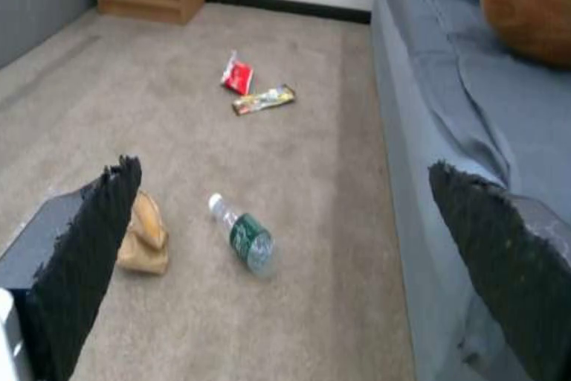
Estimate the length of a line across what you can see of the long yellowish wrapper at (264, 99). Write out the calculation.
Real size ≈ 21.1 cm
Endpoints: (233, 108), (294, 91)
Size in pixels = √((294 - 233)² + (108 - 91)²) = 63 px
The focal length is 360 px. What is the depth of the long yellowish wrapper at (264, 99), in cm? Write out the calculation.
Distance from the camera = focal length · real size / size in pixels = 360 · 21.1 / 63 = 120.6 cm
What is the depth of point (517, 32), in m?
0.585
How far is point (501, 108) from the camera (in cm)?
46.3
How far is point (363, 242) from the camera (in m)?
0.779
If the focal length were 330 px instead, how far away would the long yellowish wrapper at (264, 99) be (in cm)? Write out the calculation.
Distance from the camera = focal length · real size / size in pixels = 330 · 21.1 / 63 = 110.5 cm
